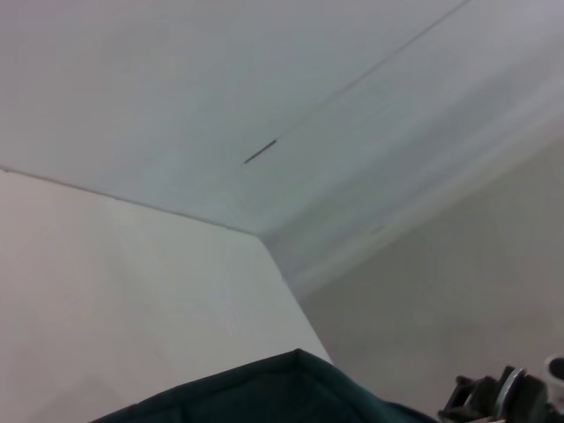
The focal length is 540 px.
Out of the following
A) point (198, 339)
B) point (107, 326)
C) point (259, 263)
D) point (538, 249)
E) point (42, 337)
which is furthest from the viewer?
point (538, 249)

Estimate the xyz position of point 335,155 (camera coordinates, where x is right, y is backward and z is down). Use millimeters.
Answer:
(78, -714, -78)

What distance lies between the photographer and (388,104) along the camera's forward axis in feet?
2.15

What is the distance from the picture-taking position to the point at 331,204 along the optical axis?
2.954ft

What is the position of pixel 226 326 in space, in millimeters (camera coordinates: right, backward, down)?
(-53, -568, 119)

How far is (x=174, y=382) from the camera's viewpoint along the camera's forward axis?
43.3 centimetres

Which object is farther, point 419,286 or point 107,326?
point 419,286

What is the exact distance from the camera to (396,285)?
63.30 inches

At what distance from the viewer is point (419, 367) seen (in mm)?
1585

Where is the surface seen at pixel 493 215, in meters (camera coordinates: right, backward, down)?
(0.623, -1.555, 0.005)

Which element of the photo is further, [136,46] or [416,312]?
[416,312]

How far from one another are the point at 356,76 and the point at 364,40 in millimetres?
56

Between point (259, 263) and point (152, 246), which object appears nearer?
point (152, 246)

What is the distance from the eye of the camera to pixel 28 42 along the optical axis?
0.31 metres

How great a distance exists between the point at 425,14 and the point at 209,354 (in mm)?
382

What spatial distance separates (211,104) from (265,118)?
0.271 feet

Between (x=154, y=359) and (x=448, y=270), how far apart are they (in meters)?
1.30

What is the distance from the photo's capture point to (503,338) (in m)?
1.54

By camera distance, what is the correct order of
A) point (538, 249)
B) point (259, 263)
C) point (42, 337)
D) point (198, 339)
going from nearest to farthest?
point (42, 337), point (198, 339), point (259, 263), point (538, 249)

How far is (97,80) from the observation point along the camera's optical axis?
0.36m

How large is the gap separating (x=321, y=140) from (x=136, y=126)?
0.891ft

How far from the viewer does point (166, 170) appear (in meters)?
0.52

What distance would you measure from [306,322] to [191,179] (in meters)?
0.33
